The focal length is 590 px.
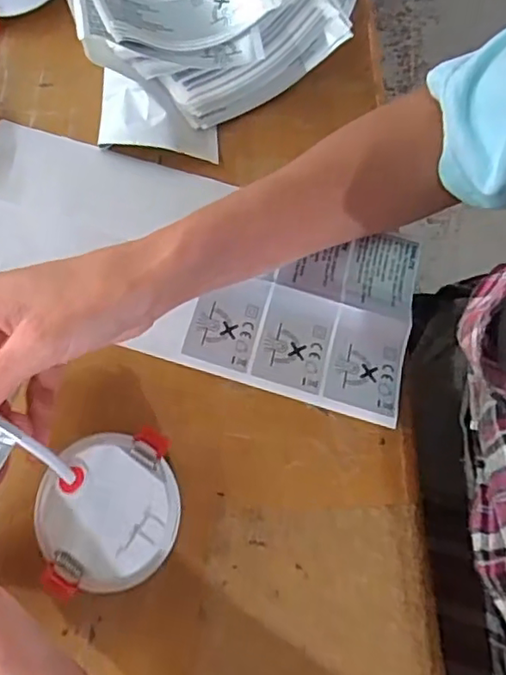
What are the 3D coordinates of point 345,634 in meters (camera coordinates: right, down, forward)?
(0.042, 0.141, 0.326)

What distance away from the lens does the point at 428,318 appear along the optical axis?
486 mm

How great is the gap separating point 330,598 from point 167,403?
126mm

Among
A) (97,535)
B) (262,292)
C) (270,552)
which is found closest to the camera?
(97,535)

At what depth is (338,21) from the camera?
39.6 cm

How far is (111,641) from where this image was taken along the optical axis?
310mm

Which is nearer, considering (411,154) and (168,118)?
(411,154)

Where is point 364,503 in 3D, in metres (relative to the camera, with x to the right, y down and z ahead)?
(0.056, 0.085, 0.345)

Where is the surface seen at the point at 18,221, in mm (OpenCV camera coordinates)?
(-150, -74, 355)

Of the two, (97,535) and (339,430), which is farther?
(339,430)

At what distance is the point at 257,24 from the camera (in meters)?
0.372

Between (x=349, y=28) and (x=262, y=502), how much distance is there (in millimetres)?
313

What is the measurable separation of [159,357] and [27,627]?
15.6cm

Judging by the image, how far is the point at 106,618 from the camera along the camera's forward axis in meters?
0.312

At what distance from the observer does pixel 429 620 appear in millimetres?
335

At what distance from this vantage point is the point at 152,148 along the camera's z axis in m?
0.376

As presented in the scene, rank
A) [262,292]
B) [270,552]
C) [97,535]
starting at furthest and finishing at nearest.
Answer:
[262,292]
[270,552]
[97,535]

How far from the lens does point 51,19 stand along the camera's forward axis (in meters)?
0.403

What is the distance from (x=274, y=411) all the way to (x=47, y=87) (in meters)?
0.278

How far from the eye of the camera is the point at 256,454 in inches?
13.49

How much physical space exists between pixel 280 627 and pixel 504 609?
103 mm

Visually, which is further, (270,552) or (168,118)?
(168,118)

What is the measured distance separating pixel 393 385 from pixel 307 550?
0.336ft
